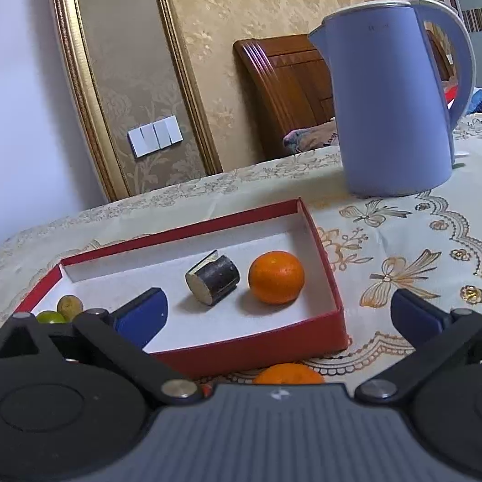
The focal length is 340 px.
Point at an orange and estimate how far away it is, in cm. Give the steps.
Pixel: (277, 272)
Endpoints: (248, 277), (304, 277)
Size in the image = 304 − 248 = 56 px
True size ≈ 4.2 cm
Depth = focal length × true size ÷ size in the image = 340 × 4.2 ÷ 56 = 25.5 cm
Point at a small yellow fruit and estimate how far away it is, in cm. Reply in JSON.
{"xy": [69, 305], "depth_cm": 28.7}
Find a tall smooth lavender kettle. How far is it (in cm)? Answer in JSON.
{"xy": [396, 123], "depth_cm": 36.8}
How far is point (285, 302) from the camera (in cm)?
25.3
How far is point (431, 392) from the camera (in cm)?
5.2
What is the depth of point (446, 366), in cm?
6.4
